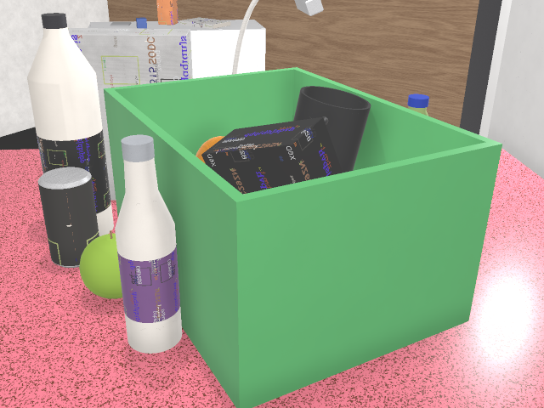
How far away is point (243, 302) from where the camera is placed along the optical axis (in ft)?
1.640

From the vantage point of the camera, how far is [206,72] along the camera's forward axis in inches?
103.83

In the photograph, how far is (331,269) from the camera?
538mm

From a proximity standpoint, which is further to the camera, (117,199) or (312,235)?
(117,199)

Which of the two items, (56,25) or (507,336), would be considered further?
(56,25)

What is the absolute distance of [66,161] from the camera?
31.08 inches

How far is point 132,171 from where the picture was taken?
0.553m

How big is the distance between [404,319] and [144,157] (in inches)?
12.51

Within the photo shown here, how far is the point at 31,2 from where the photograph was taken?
398.3cm

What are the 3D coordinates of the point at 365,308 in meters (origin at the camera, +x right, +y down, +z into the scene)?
(0.094, 0.105, 0.584)

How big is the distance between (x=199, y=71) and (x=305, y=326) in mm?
2227

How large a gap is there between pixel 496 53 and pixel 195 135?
4.857ft

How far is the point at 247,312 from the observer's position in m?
0.507

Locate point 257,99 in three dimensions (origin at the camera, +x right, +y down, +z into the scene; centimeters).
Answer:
(-2.2, -15.8, 87.9)

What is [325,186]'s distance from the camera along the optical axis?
0.496 metres

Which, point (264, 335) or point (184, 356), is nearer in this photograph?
point (264, 335)

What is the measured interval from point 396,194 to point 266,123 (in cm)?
39.9
